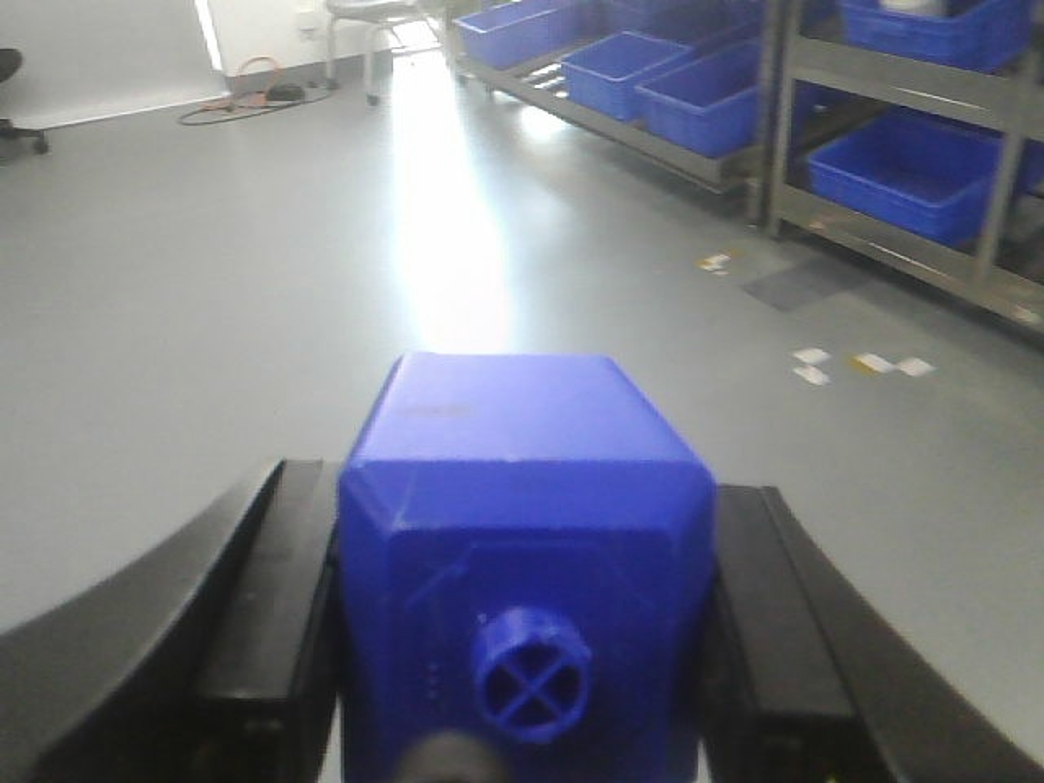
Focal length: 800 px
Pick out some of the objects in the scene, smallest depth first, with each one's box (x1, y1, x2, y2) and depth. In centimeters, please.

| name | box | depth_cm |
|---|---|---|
| metal shelf rack | [768, 0, 1044, 331] | 164.3 |
| blue plastic bin | [842, 0, 1033, 72] | 172.4 |
| blue plastic bin | [809, 111, 1000, 245] | 216.3 |
| blue plastic bin | [638, 41, 760, 157] | 262.8 |
| blue plastic bin | [561, 33, 693, 121] | 270.5 |

